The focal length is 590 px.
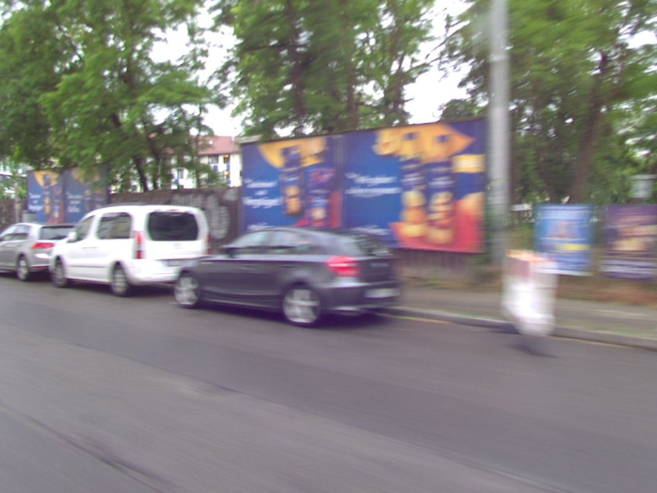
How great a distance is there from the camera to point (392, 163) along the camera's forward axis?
41.0 feet

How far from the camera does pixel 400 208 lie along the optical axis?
40.7 feet

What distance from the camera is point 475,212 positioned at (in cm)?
1117

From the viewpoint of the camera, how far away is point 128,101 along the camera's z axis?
65.4 feet

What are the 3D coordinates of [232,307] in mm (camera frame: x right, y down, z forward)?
(-1457, 891, 9137)

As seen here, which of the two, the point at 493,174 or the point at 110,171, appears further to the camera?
the point at 110,171

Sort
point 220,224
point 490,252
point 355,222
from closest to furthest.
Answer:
point 490,252 → point 355,222 → point 220,224

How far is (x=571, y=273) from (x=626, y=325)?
4.09 feet

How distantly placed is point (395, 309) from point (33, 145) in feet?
55.8

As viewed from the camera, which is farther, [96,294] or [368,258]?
[96,294]

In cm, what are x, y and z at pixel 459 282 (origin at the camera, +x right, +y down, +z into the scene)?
(258, 68, 1155)

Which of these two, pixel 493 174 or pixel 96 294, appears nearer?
pixel 493 174

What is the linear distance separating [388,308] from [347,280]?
2.70ft

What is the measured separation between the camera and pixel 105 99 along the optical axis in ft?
59.2

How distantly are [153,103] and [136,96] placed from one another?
3150 mm

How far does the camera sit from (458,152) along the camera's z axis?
37.3 feet

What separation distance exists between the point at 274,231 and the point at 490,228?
6097 mm

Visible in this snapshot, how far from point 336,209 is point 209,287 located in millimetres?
4820

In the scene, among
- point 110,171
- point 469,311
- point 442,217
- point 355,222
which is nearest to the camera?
point 469,311

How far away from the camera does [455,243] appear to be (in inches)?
454

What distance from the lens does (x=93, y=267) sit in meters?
12.2

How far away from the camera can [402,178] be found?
12.3 metres

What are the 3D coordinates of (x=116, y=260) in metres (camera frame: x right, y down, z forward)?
(-4.11, 0.26, 11.61)
